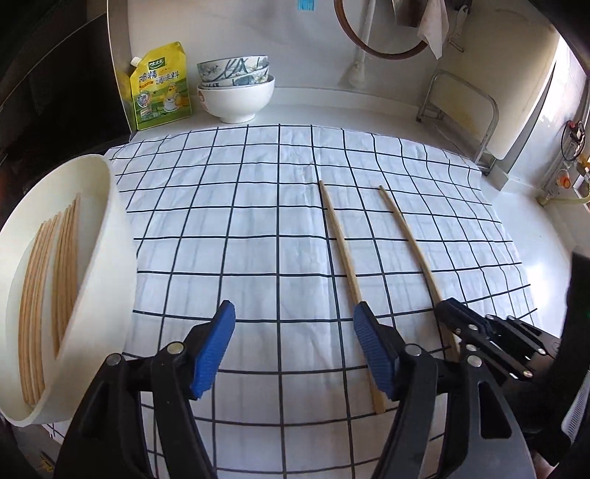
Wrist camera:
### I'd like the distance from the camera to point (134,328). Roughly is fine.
roughly 0.14 m

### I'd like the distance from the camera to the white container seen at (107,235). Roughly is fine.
roughly 0.10 m

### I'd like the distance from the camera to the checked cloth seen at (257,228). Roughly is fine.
roughly 0.21 m

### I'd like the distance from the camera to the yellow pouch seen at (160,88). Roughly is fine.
roughly 0.30 m

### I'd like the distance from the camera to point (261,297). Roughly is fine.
roughly 0.17 m

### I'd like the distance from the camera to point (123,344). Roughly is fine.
roughly 0.12 m

